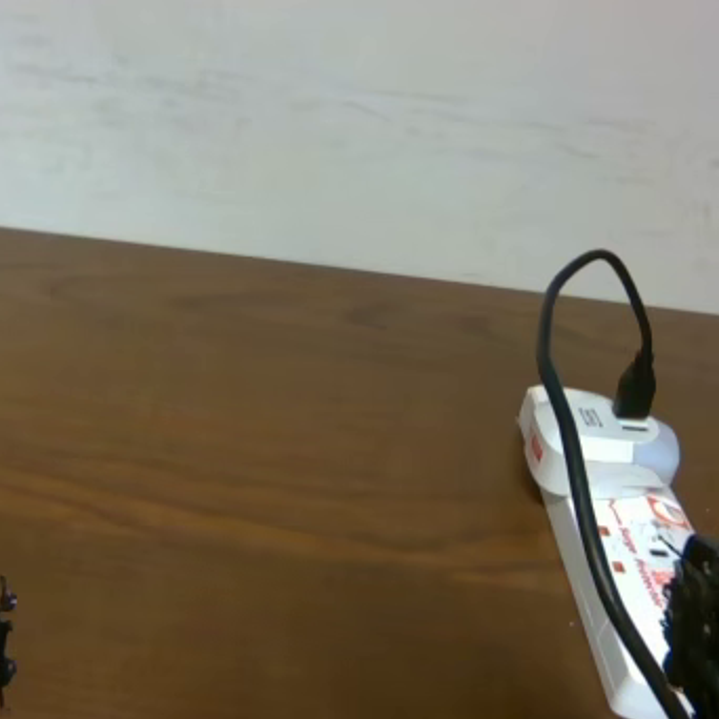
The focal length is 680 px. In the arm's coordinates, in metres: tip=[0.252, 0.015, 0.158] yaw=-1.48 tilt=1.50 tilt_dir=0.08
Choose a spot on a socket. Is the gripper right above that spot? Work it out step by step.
Socket: at (619, 545)
Going straight down, the gripper lands: below the picture
Error right in the picture ≈ 0.144 m
Error up in the picture ≈ 0.157 m
Picture right, in the arm's axes = (cos(yaw), sin(yaw)) = (cos(-1.48), sin(-1.48)) = (0.091, -0.996)
Picture up, in the arm's axes = (-sin(yaw), cos(yaw)) = (0.996, 0.091)
Move = error right × picture right + error up × picture up = 0.144 × (0.091, -0.996) + 0.157 × (0.996, 0.091) = (0.169, -0.129) m
New position = tip + move = (0.252, 0.015) + (0.169, -0.129) = (0.421, -0.114) m
Distance to move = √(0.169² + (-0.129)²) = 0.213 m
Lined up (within 0.02 m)? 0.213 ≥ 0.02, so no
